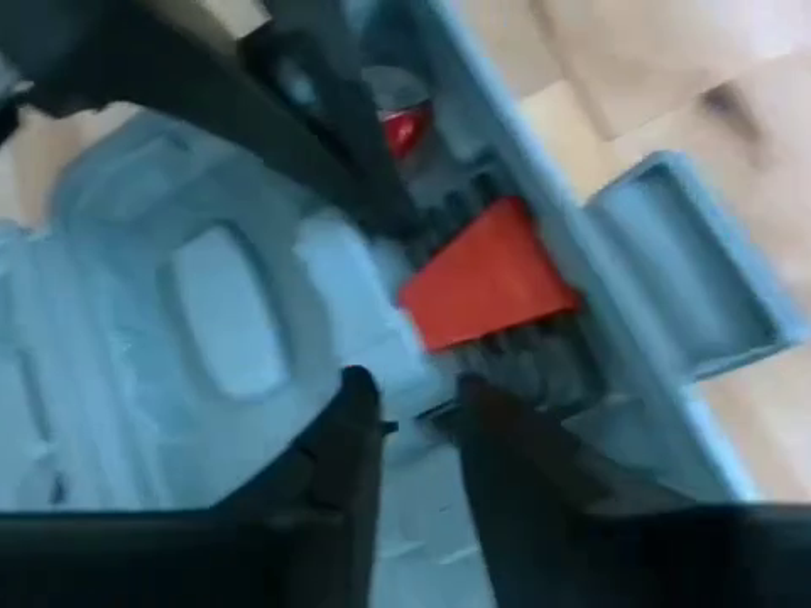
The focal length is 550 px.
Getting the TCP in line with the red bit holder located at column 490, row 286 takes 0.018 m to the right and 0.013 m up.
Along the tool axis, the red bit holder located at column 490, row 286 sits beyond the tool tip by 0.030 m.
